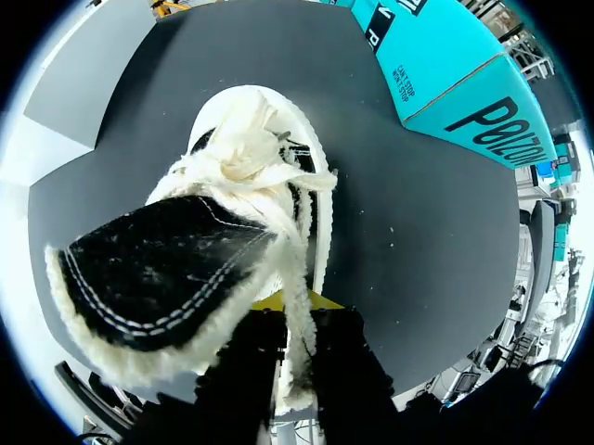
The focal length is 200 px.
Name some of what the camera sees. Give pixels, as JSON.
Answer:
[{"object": "black tongue", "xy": [158, 268]}, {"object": "teal box", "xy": [464, 83]}]

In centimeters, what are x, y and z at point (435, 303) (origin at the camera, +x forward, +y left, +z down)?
(18.0, -17.1, 10.3)

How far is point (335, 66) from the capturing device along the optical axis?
0.175 metres

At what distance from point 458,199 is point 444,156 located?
0.193ft

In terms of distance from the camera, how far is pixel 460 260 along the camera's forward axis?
0.613 feet

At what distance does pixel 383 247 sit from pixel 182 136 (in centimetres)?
22.1

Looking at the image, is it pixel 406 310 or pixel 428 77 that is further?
pixel 406 310

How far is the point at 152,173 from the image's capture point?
148 mm

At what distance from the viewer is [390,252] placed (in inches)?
6.79

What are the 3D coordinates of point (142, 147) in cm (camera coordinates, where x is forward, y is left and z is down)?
(14.7, 16.2, -7.6)

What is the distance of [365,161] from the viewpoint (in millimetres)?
172

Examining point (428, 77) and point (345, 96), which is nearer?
point (428, 77)

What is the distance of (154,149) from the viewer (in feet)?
0.489

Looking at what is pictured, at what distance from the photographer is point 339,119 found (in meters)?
0.171

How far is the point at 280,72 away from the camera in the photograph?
167 millimetres

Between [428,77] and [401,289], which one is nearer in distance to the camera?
[428,77]

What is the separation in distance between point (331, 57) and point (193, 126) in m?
0.181

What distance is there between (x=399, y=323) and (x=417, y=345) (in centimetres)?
6.3
